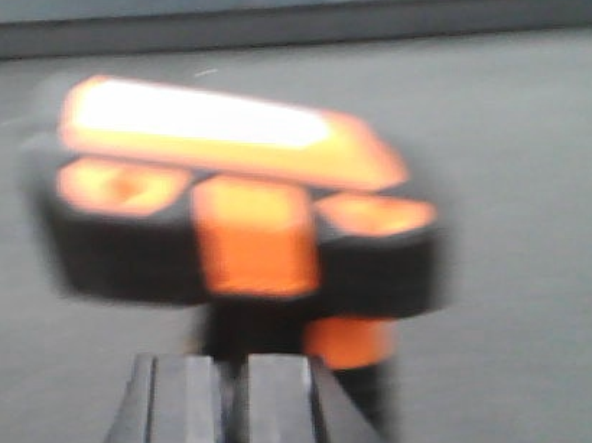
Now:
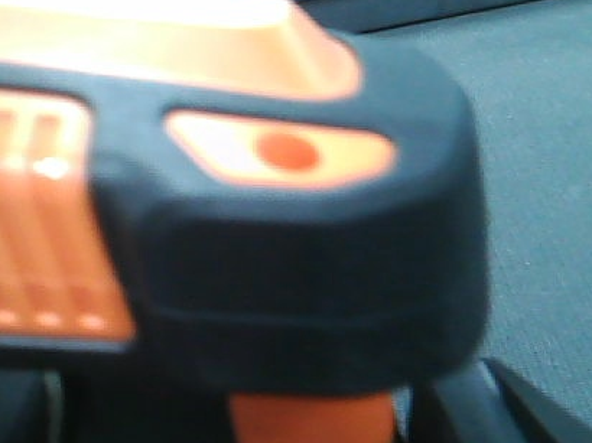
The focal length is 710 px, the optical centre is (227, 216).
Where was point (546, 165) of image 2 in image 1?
[473, 186]
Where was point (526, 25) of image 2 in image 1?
[482, 56]
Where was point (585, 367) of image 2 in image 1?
[468, 345]
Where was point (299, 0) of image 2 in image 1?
[291, 8]
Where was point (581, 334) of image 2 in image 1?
[471, 321]
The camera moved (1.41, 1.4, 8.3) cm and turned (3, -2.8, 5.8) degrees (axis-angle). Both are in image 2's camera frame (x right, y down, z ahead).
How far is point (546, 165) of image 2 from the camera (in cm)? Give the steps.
In image 1: (473, 186)
Lens distortion: small
With the camera's turn undone = (473, 186) rotated by (-3, 2.8, -5.8) degrees = (510, 196)
Shift in x = 510 - 546 = -36 px
Pixels from centre = 510 - 227 = 283 px
Depth = (focal length · move right - pixels from centre · move ahead) / shift = (710 · 1.41 - 283 · 8.3) / (-36) = (1001.1 - 2348.9) / (-36) = -1347.8 / (-36) = 37.4 cm
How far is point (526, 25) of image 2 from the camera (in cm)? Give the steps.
In image 1: (482, 56)
Lens distortion: small
With the camera's turn undone = (482, 56) rotated by (-3, 2.8, -5.8) degrees = (503, 65)
Shift in y = 65 - 25 = 40 px
Pixels from centre = 65 - 216 = -151 px
Depth = (focal length · move down - pixels from centre · move ahead) / shift = (710 · 1.4 - (-151) · 8.3) / 40 = (994 - (-1253.3)) / 40 = 2247.3 / 40 = 56.2 cm
